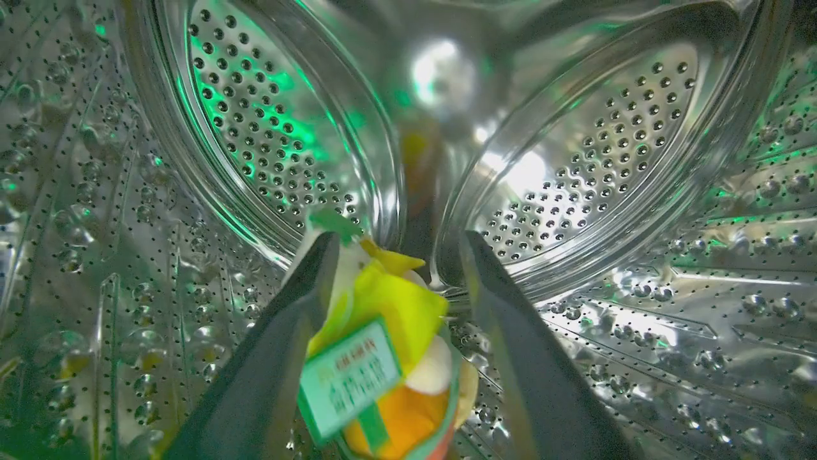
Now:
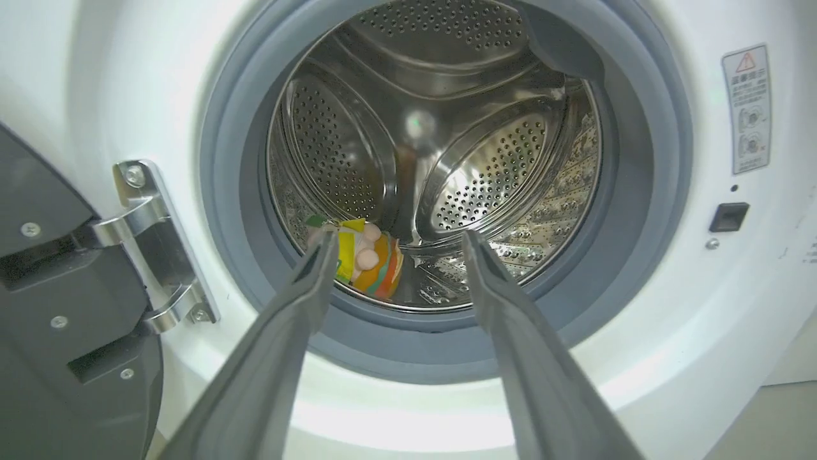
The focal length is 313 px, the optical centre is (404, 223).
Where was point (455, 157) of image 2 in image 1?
[516, 140]
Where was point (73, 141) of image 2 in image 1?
out of view
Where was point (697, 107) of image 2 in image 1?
out of view
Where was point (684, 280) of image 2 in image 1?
out of view
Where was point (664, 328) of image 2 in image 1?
out of view
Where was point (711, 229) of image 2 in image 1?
out of view
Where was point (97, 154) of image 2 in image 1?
out of view
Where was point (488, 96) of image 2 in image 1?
[588, 2]
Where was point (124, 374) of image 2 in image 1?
out of view
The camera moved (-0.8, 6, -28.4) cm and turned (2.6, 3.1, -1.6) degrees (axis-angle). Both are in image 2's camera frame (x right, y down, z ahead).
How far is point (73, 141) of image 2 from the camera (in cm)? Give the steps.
Same point in image 1: out of view, so can't triangulate
Estimated depth ≈ 18.2 cm
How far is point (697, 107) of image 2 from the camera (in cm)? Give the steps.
Same point in image 1: out of view, so can't triangulate
Estimated depth ≈ 18.2 cm
